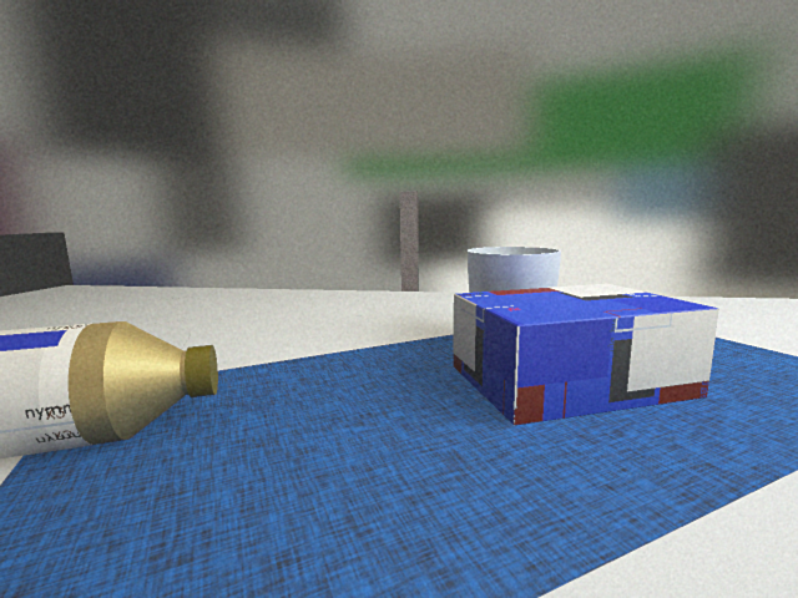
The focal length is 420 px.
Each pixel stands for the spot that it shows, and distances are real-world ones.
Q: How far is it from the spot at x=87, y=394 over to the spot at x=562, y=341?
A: 25cm
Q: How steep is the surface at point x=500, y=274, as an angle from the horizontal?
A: 87 deg
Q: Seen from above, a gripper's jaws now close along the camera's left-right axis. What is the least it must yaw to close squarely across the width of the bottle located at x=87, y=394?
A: 74 deg
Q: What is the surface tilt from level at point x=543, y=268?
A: 88 deg
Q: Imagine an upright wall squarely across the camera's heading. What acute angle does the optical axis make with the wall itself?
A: 78 deg
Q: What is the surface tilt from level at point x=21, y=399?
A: 77 deg
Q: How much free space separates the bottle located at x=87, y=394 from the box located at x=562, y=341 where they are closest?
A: 17cm
